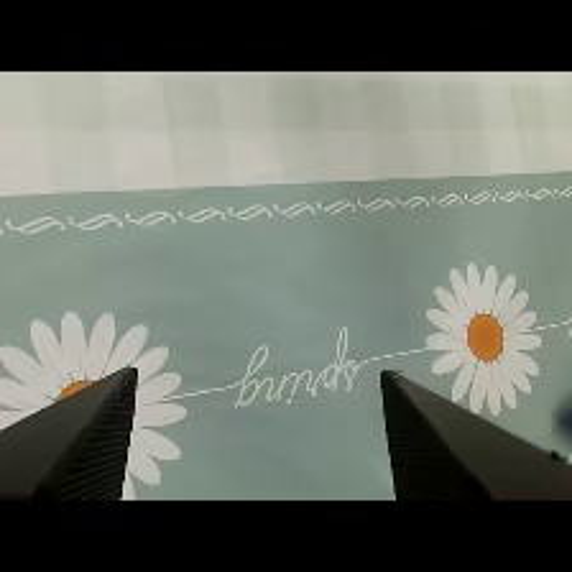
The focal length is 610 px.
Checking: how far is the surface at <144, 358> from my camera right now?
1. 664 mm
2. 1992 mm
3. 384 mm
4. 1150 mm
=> 3
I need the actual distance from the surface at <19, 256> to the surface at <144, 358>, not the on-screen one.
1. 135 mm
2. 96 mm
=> 2
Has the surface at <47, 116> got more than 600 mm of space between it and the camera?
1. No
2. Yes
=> 1
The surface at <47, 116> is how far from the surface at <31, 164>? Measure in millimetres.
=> 33 mm
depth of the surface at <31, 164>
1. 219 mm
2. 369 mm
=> 2
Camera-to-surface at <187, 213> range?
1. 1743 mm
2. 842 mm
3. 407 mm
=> 3
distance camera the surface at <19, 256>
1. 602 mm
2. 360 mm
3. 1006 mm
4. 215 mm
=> 2
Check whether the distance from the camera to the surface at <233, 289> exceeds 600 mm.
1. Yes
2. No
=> 2
